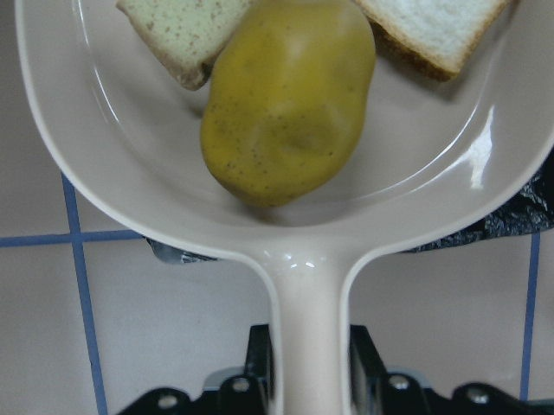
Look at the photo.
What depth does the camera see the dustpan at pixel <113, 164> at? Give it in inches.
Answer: I'd estimate 7.6 in.
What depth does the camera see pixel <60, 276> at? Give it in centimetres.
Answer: The depth is 40.1 cm.
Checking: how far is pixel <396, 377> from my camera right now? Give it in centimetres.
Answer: That's 11.5 cm.
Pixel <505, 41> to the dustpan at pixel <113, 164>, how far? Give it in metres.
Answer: Close to 0.204 m.
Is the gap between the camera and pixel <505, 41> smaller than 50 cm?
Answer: Yes
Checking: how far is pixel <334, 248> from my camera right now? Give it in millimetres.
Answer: Estimated at 165 mm.
